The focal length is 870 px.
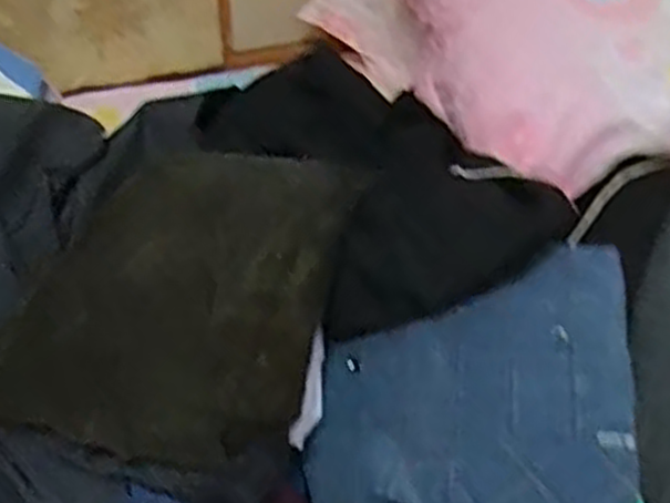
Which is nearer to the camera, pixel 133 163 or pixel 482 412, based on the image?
pixel 482 412

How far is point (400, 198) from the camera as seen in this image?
2.273 ft

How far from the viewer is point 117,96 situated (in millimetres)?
1068

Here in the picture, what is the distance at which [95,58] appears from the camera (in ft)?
3.408

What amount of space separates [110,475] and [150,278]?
0.147 metres

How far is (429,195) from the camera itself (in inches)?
27.14

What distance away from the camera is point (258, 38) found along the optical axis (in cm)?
112.5

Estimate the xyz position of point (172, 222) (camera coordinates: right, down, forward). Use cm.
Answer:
(-13.4, -2.4, 70.9)

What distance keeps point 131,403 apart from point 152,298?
0.083 meters

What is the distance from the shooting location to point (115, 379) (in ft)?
1.992

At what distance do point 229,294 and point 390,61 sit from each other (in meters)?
0.507

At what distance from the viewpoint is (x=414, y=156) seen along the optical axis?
29.01 inches

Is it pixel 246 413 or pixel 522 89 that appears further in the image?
pixel 522 89

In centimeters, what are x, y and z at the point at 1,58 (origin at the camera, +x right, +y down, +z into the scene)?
(-37.0, -21.5, 95.0)

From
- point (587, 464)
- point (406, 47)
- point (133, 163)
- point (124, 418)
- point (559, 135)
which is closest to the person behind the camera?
point (587, 464)

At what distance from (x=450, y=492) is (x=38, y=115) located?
51.1 cm

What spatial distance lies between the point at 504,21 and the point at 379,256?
0.228 meters

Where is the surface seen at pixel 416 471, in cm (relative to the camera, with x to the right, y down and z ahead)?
(5.4, 14.6, 57.9)

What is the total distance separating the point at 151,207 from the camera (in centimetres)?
72.8

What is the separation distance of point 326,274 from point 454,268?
0.097m

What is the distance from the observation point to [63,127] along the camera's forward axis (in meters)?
0.806

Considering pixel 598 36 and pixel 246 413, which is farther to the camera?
pixel 598 36

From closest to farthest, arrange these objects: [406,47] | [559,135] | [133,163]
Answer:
[559,135] < [133,163] < [406,47]
